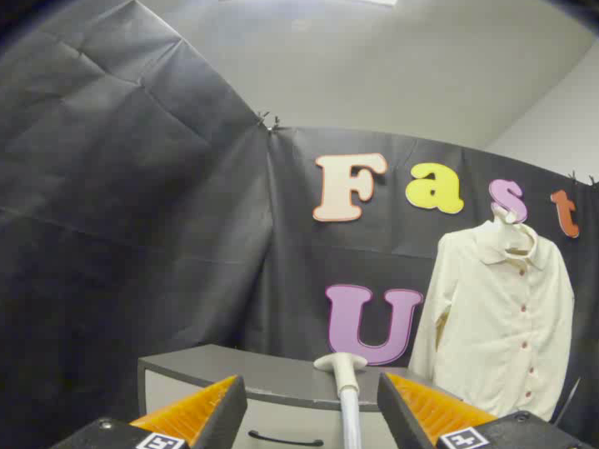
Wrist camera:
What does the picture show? A gripper's view of a cream shirt hanging against a black backdrop with colorful letters, beside a low cabinet.
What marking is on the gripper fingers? Black-and-white square tags
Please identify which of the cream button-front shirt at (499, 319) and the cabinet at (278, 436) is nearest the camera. the cabinet
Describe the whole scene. A cream button-front shirt hangs in front of a black sheet with colorful letters on it. Below is a cabinet with a dark top and a light front, with a white pole-like object standing before it. Two orange-padded gripper fingers reach in from the bottom edge.
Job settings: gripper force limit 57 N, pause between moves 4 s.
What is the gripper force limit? 57 N
